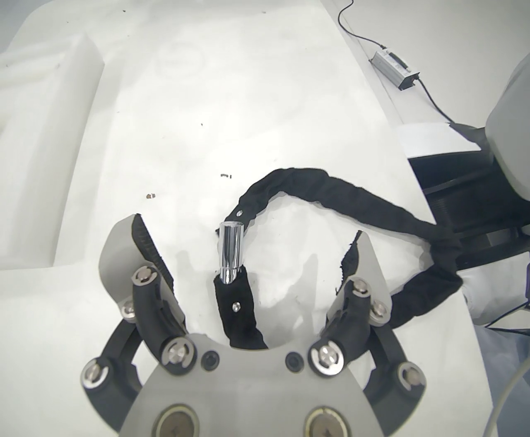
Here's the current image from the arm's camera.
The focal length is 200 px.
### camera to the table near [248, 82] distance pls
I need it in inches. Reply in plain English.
In this image, the depth of the table near [248, 82] is roughly 10.1 inches.

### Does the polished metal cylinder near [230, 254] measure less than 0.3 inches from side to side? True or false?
false

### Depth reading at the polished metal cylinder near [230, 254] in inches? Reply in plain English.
From the viewpoint of this photo, the polished metal cylinder near [230, 254] is 5.9 inches away.

